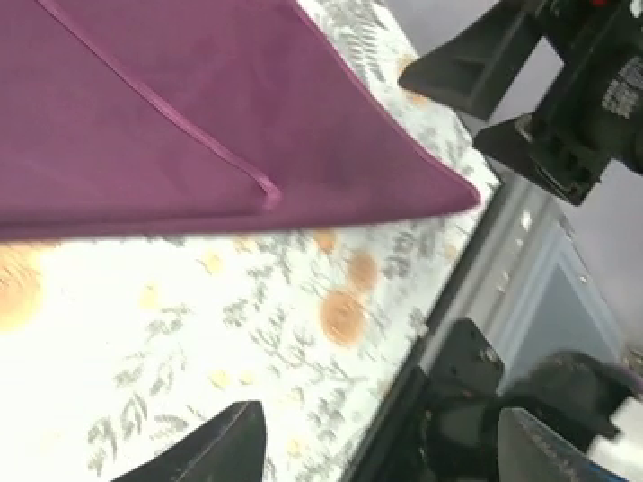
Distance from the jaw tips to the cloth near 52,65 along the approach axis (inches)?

Approx. 9.9 in.

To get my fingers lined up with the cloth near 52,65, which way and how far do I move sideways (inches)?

Best guess: 6.7 in to the left.

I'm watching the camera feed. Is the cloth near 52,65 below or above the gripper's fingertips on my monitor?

In the photo, the cloth near 52,65 is above the gripper's fingertips.

